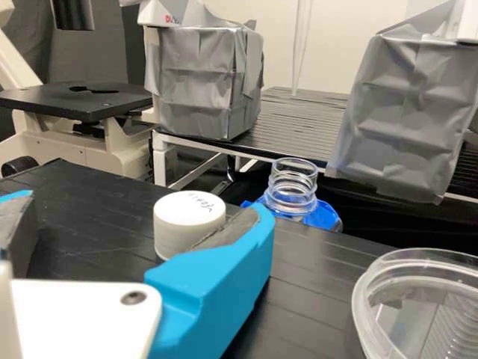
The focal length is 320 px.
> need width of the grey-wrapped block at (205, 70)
13.6 cm
